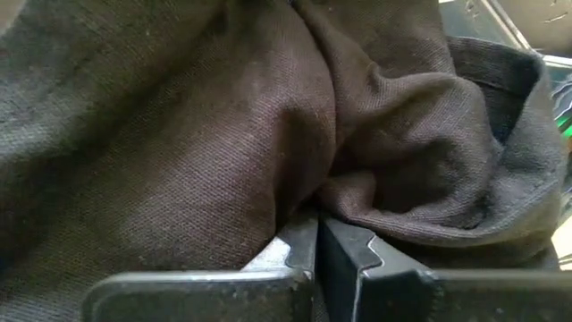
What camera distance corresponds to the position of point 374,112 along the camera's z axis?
98 millimetres

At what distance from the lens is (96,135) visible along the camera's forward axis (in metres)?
0.077

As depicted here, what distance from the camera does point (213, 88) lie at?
0.087 metres

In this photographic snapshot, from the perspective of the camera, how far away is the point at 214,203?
0.253 feet

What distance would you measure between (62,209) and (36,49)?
0.041 m

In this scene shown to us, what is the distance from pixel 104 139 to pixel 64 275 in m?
0.038

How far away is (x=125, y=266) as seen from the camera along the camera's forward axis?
7.7 centimetres

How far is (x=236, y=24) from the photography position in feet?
0.292

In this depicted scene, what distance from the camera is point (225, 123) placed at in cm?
8.2

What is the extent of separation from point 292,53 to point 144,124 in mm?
49

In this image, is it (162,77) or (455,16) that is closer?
(162,77)

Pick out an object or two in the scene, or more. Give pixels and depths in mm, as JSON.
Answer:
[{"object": "black towel", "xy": [357, 191], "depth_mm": 95}]

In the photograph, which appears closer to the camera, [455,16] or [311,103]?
[311,103]

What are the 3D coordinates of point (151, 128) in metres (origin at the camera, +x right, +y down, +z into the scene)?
(-0.039, -0.010, 0.083)

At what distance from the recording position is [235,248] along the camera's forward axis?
7.9 cm

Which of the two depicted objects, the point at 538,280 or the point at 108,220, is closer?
the point at 538,280

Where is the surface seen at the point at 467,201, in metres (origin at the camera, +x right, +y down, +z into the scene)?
(0.059, 0.013, 0.095)

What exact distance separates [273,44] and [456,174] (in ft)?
0.242
